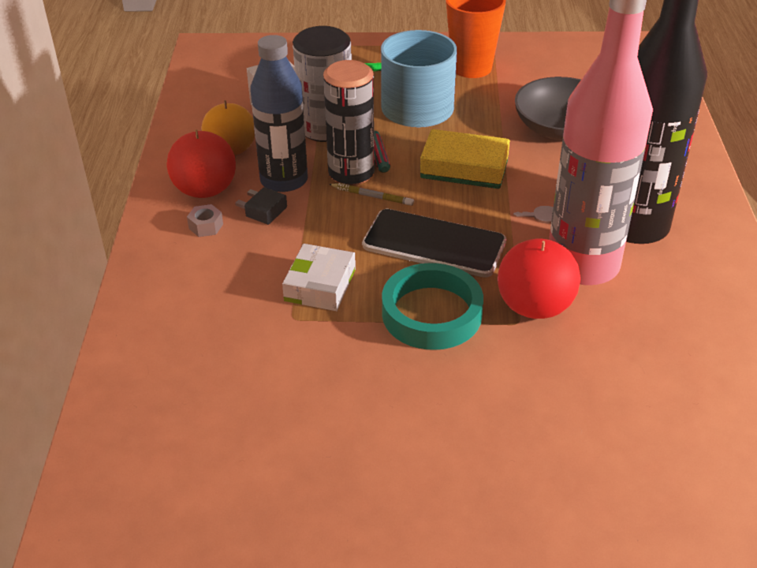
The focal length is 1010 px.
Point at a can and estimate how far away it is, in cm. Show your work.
Pixel: (349, 121)
Opposite edges: (348, 60), (349, 184)
Size in pixels = sqrt((349 - 348)**2 + (184 - 60)**2) = 124 px
Actual size ~ 13.9 cm
Distance from the camera = focal length * actual size / size in pixels = 1010 * 13.9 / 124 = 113.2 cm
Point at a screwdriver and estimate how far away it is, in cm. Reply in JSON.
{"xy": [381, 154], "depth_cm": 116.1}
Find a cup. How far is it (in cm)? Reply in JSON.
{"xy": [475, 34], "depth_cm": 126.1}
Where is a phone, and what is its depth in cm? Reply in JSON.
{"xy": [434, 241], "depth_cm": 105.3}
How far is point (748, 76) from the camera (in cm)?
270.8
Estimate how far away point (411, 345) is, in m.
0.95
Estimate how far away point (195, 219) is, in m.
1.07
